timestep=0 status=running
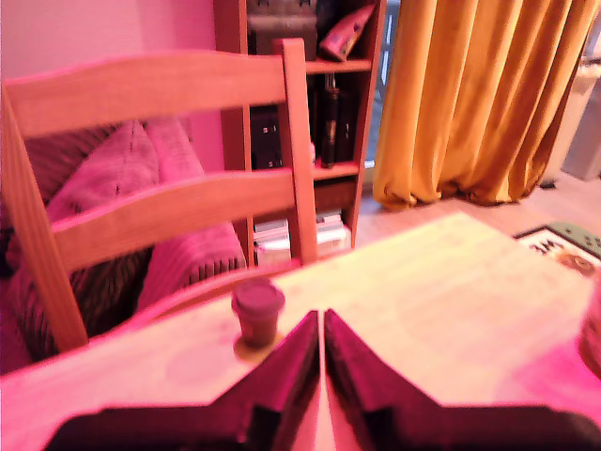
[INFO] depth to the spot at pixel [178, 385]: 10.6 inches.
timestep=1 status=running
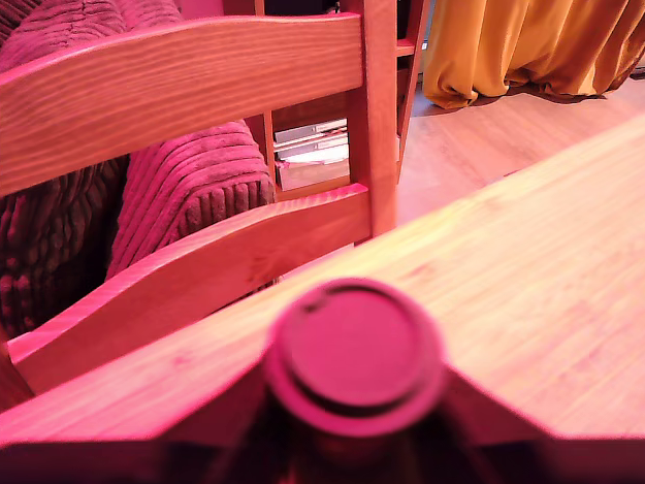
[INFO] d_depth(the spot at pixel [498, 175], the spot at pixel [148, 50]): 44.4 inches.
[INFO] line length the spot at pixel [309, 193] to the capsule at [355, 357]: 44.8 inches.
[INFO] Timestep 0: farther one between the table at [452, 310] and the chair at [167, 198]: The chair.
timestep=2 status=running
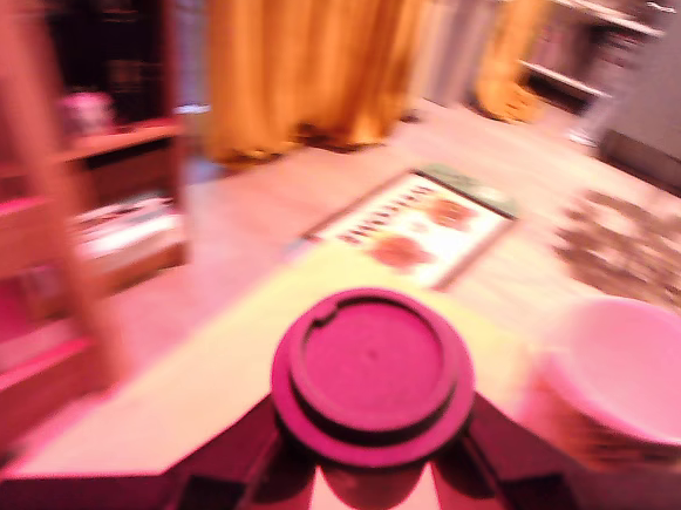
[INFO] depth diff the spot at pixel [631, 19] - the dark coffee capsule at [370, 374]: 86.0 inches.
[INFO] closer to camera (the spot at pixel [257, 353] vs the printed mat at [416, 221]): The spot at pixel [257, 353].
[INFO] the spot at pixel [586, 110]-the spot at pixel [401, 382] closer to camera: The spot at pixel [401, 382].
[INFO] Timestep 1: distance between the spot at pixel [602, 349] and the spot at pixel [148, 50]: 9.7 inches.
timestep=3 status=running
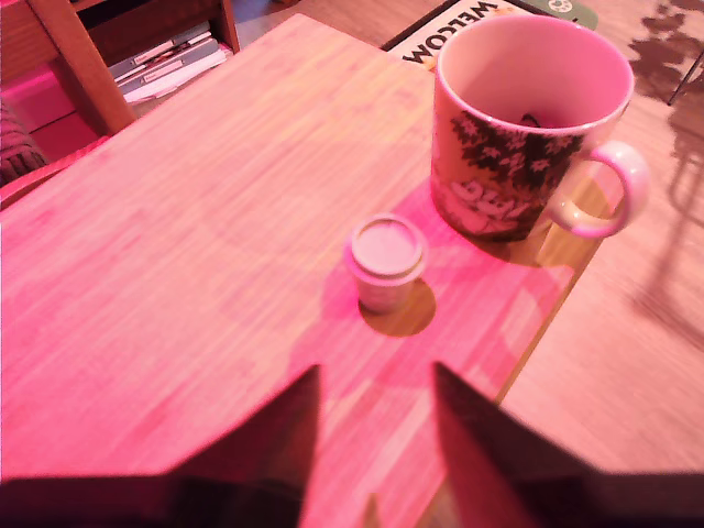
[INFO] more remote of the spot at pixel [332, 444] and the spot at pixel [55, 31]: The spot at pixel [55, 31].
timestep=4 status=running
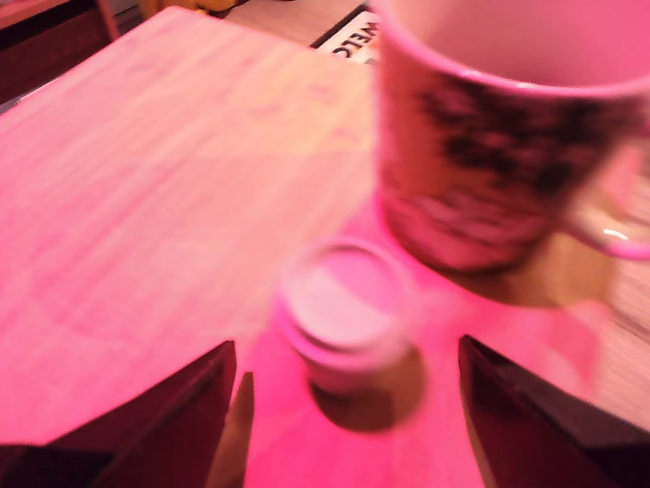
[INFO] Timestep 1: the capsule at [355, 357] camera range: 3.3 inches.
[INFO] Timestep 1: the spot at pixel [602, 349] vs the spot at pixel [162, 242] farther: The spot at pixel [162, 242].
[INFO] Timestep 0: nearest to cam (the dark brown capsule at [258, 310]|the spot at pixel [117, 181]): The dark brown capsule at [258, 310].
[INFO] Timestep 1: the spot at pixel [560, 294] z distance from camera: 6.1 inches.
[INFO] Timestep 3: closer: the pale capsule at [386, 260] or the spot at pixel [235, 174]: The pale capsule at [386, 260].
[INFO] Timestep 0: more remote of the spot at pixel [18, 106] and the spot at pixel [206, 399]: The spot at pixel [18, 106].
